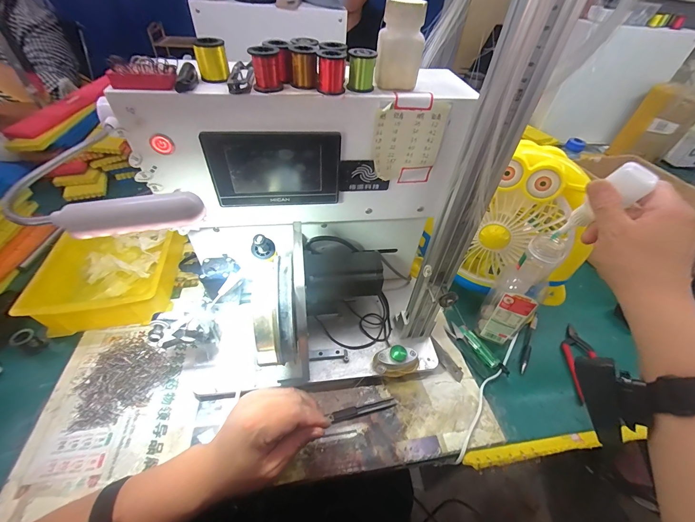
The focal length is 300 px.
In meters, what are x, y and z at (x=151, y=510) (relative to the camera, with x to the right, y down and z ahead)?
(-0.184, 0.234, 0.280)

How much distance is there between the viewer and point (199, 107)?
0.269 meters

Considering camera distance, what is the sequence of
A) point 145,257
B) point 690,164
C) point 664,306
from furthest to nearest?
point 690,164 > point 145,257 > point 664,306

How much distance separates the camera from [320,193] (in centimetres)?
35.0

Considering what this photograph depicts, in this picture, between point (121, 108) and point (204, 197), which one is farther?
point (204, 197)

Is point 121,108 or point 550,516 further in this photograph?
point 550,516

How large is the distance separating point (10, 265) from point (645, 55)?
1.602 m

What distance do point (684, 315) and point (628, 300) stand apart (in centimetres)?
3.8

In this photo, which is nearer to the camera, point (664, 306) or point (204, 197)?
point (664, 306)

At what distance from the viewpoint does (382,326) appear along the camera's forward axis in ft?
1.562

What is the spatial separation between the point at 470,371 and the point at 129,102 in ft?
1.704

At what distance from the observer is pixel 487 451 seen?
0.373 m

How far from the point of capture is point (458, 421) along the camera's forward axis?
1.296 ft

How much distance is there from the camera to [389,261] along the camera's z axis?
50.8 centimetres

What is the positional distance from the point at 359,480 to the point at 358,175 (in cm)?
48.1

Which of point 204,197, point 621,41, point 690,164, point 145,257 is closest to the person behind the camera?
point 204,197

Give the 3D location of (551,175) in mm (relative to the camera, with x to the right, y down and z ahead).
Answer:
(258, -109, 377)

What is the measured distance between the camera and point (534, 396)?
0.428m

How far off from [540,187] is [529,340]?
0.848ft

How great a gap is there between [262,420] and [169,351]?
244 mm

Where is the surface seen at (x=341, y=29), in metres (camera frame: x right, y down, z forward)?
(-0.015, -0.544, 0.703)

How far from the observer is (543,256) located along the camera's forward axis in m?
0.381

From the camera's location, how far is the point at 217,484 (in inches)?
11.21
